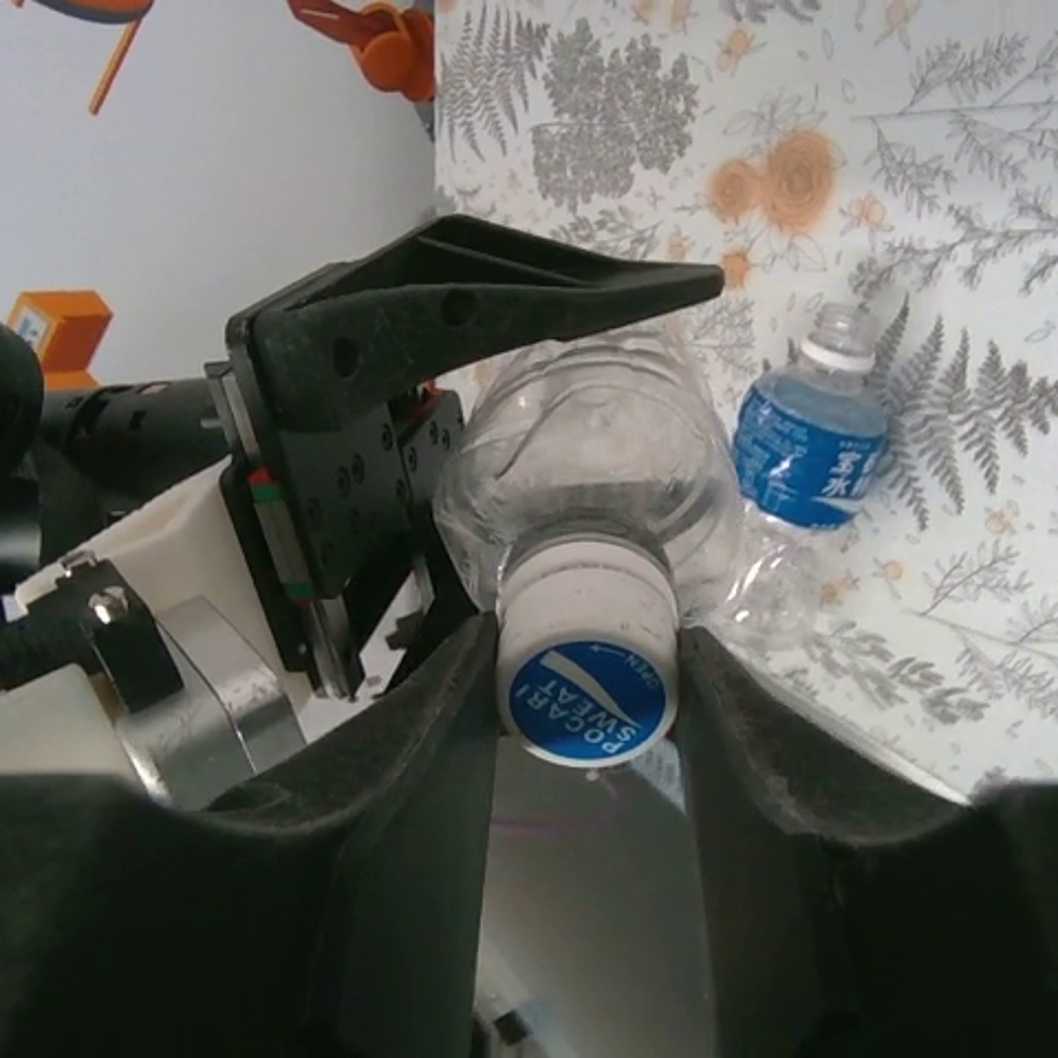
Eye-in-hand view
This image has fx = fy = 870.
If the ratio of the length of the bottle at (587, 508) to the length of the white cap at (587, 644) were reported as greater than 1, would that be an error? -> no
Is the arm less likely to bump nearby things while moving the white cap at (587, 644) than while moving the bottle at (587, 508)? -> yes
